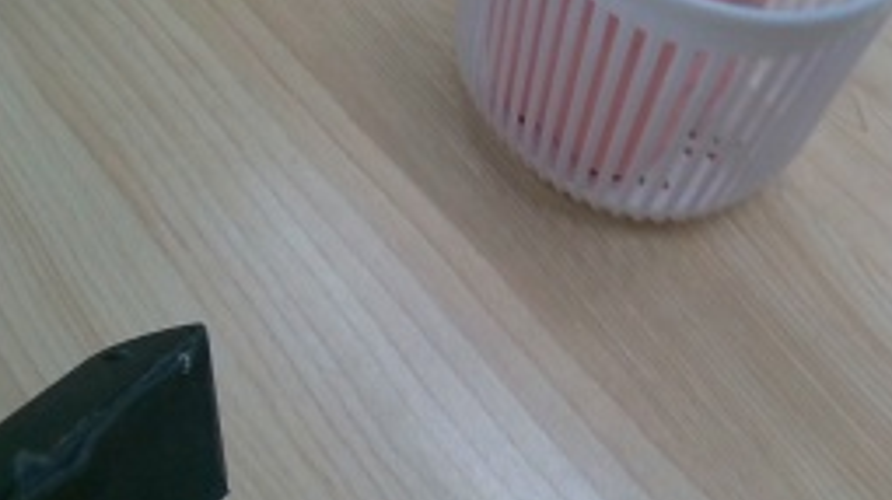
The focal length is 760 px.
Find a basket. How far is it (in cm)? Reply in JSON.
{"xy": [694, 57], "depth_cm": 17.1}
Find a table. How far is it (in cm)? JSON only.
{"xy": [358, 410], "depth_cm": 20.3}
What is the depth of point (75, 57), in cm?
25.5
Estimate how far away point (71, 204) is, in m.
0.226
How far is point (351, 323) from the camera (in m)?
0.216
